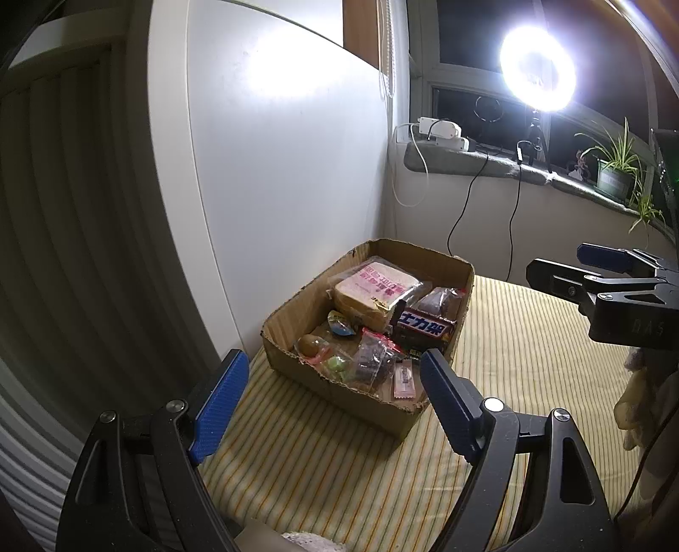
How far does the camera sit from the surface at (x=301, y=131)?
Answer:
About 11.3 in
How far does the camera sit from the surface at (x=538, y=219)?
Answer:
About 21.7 in
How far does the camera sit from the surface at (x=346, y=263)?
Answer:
About 14.3 in
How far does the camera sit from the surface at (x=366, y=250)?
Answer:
About 15.7 in
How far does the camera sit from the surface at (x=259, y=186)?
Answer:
About 9.9 in
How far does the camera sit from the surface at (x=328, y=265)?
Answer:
About 18.5 in
